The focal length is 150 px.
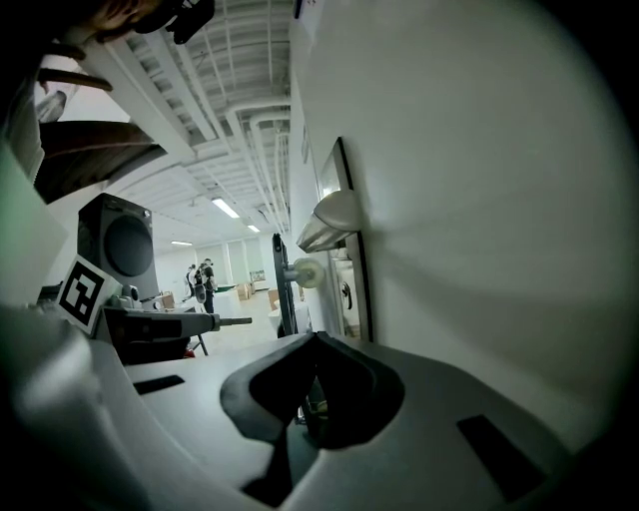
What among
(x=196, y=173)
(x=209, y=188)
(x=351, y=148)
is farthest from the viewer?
(x=209, y=188)

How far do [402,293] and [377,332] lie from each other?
0.074m

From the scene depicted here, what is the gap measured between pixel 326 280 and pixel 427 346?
0.492 meters

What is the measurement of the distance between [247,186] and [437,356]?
10.595ft

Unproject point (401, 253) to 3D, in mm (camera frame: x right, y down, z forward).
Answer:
(68, -4, 111)

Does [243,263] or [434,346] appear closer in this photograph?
[434,346]

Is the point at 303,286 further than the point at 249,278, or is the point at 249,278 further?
the point at 249,278

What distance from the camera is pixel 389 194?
0.364 ft

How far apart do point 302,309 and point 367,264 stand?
2283 mm

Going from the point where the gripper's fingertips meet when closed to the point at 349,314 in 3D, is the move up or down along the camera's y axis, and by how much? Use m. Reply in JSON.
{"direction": "down", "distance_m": 0.027}

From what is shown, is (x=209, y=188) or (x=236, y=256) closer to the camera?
(x=209, y=188)

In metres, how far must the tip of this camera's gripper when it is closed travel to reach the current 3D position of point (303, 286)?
0.492

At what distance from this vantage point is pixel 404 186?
0.308 ft

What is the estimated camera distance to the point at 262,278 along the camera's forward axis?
555.5 cm

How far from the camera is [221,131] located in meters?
1.010

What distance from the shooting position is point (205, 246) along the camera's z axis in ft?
16.524

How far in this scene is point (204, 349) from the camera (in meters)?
1.632

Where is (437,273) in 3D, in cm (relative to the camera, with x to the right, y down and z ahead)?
(7.6, 1.0, 8.0)

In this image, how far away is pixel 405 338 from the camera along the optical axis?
114mm

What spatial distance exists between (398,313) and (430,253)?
0.066m

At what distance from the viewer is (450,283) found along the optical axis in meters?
0.071

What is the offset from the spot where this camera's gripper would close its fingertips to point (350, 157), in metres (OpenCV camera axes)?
(0.047, -0.171, 0.048)

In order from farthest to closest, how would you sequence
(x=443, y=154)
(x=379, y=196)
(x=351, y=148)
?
1. (x=351, y=148)
2. (x=379, y=196)
3. (x=443, y=154)

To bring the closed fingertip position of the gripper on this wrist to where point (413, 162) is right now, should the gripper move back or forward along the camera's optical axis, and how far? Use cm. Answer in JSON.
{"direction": "back", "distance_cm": 2.6}

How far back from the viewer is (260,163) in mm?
1635

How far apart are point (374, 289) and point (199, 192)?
308.2 centimetres

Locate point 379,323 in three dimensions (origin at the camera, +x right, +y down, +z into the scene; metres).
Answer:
(0.071, 0.074, 0.155)
